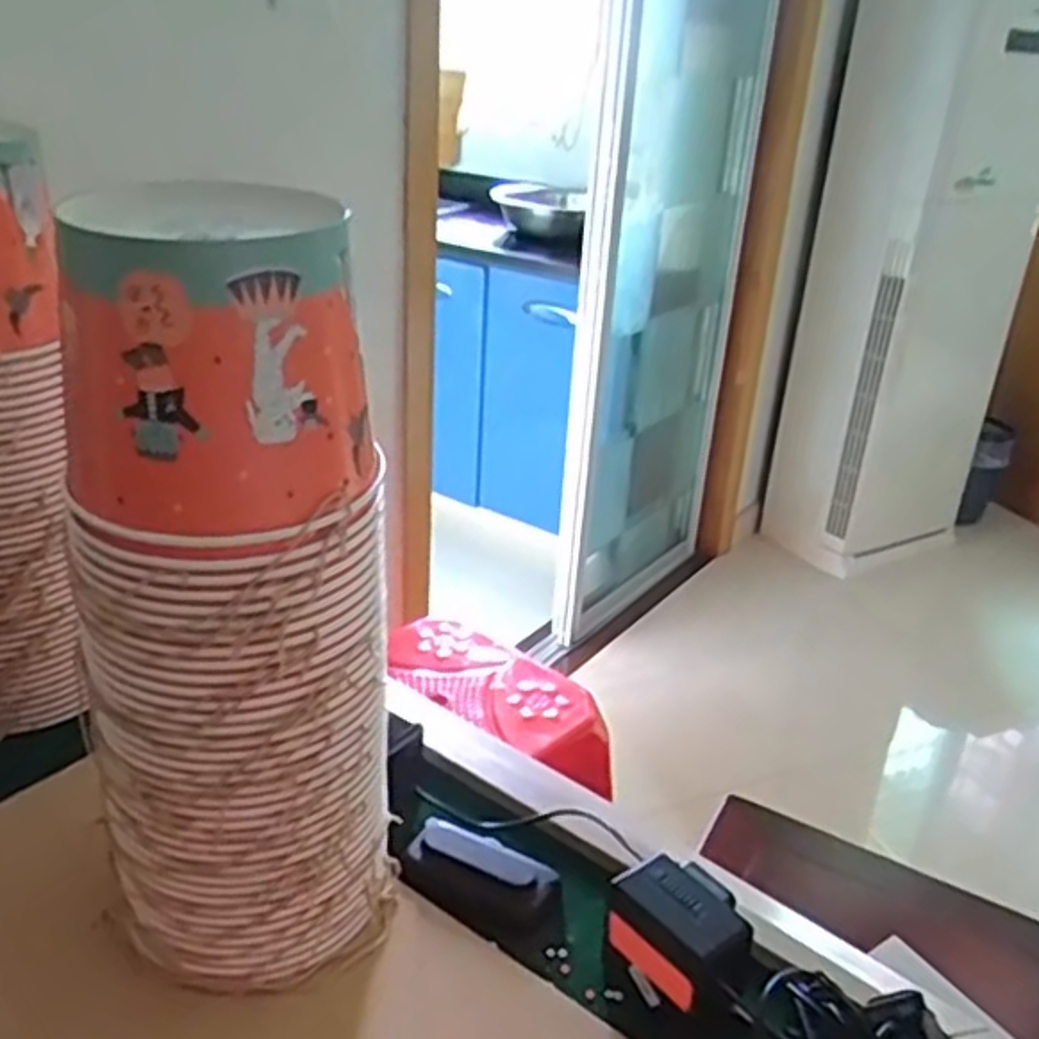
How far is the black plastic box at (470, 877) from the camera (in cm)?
66.2
